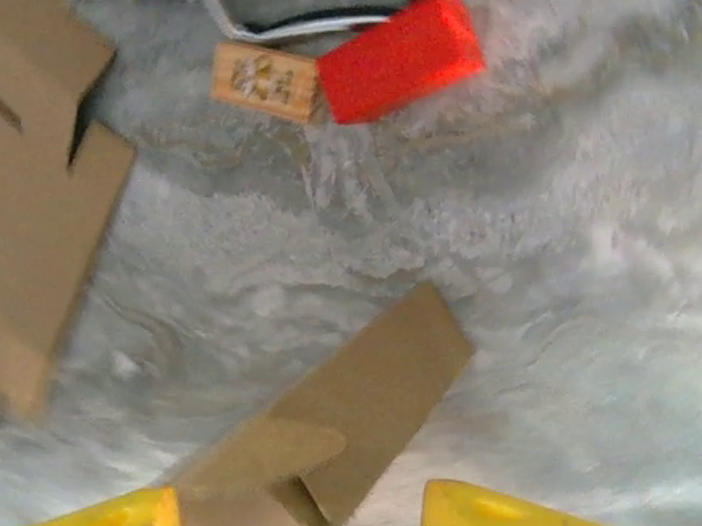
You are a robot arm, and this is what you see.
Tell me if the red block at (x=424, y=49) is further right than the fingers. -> yes
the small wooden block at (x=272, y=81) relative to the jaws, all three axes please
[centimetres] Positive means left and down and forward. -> +1.1, -2.7, +24.1
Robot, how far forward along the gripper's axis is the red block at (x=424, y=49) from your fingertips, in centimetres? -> 18.7
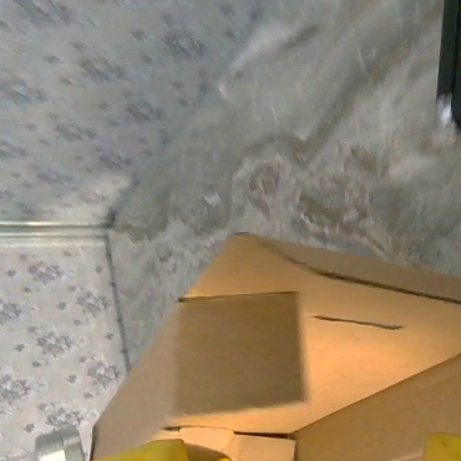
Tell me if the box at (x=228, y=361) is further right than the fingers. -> no
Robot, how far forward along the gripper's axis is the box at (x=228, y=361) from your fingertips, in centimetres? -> 4.7
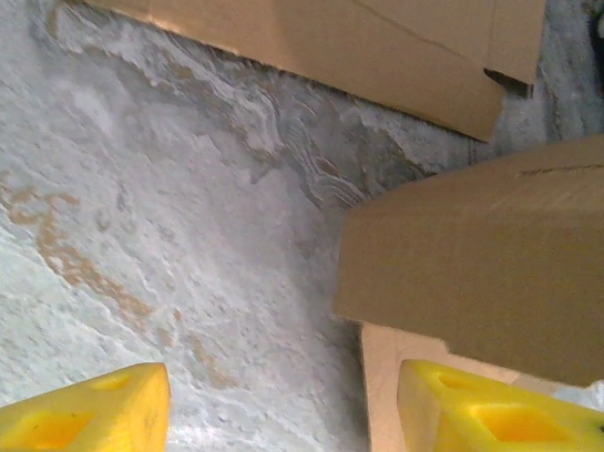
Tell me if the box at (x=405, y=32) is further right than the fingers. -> yes
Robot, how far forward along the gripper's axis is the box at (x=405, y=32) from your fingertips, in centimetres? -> 16.9
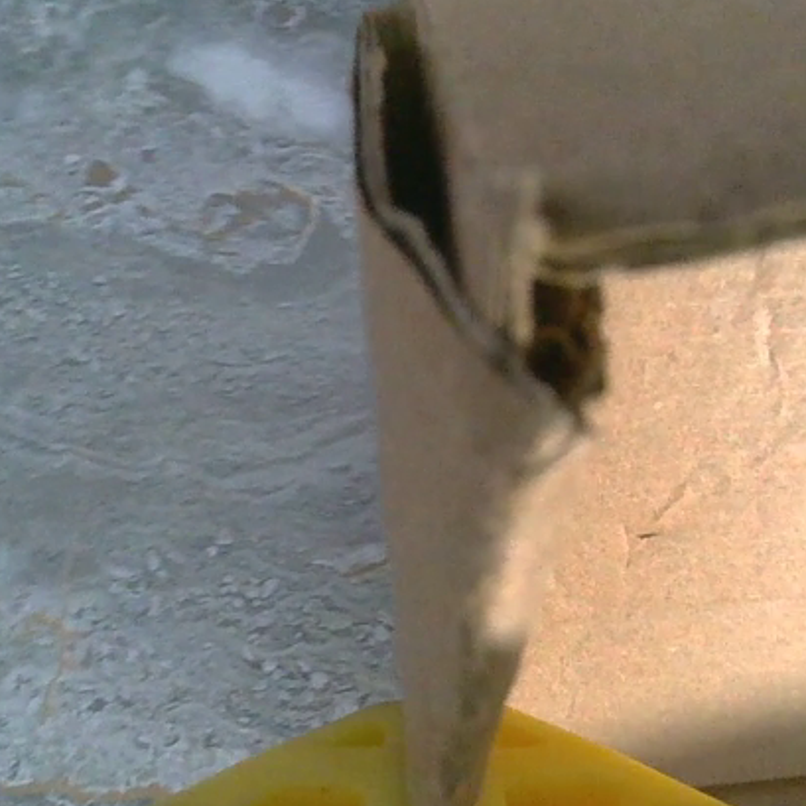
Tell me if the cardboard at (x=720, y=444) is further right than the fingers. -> yes
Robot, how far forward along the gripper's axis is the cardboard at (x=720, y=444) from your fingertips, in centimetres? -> 5.3
